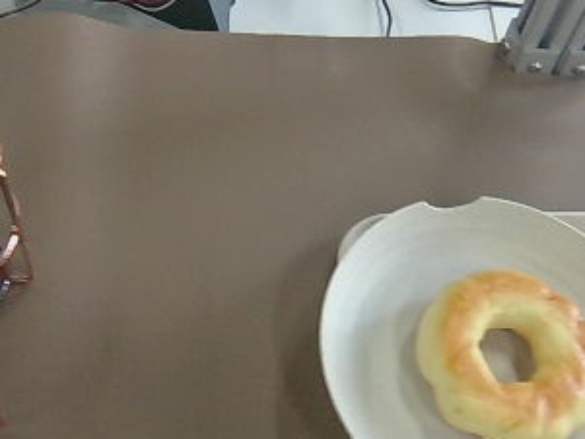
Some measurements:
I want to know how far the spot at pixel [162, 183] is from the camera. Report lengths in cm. 56 centimeters
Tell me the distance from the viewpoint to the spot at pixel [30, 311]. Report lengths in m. 0.50 meters
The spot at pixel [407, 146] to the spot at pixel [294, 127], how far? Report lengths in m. 0.07 meters
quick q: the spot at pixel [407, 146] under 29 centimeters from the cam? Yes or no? no
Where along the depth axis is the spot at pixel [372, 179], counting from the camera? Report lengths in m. 0.58 meters
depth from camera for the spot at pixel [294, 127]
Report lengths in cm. 59 centimeters
